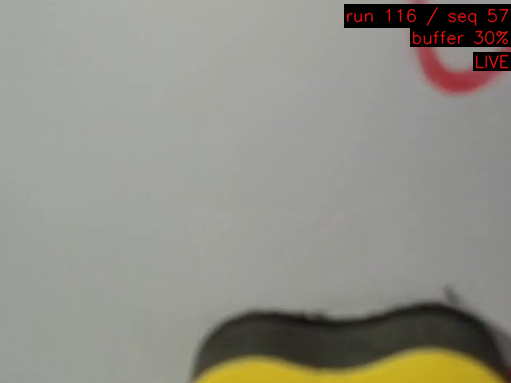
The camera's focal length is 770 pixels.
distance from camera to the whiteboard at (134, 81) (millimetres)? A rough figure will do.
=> 87 millimeters
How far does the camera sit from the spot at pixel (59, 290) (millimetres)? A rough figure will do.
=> 95 millimeters
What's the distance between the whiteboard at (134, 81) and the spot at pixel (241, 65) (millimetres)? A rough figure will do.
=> 12 millimeters
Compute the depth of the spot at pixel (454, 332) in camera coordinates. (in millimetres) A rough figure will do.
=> 86 millimeters
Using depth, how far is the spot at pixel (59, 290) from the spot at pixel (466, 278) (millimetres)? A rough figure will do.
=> 51 millimeters
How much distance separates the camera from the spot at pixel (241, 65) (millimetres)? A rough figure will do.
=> 86 millimeters
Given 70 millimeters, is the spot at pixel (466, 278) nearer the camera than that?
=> nope
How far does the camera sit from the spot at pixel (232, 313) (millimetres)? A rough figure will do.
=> 94 millimeters
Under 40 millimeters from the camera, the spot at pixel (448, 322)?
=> nope
